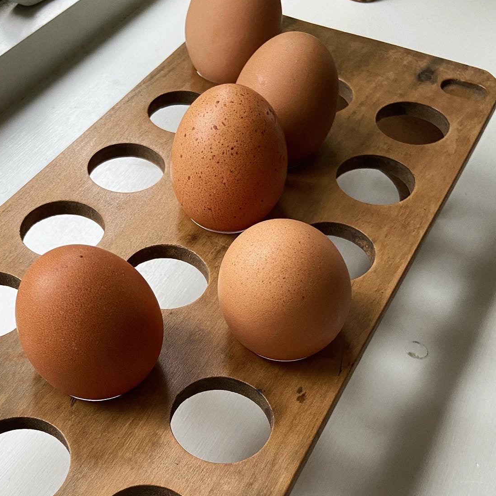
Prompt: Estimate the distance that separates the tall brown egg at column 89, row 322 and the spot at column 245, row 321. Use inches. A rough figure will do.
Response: 2 inches

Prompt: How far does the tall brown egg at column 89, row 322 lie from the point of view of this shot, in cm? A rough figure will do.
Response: Its depth is about 34 centimeters.

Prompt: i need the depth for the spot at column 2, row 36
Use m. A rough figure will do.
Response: About 0.57 meters.

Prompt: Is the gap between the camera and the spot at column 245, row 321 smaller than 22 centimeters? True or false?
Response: false

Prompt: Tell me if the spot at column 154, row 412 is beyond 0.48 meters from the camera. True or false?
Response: false

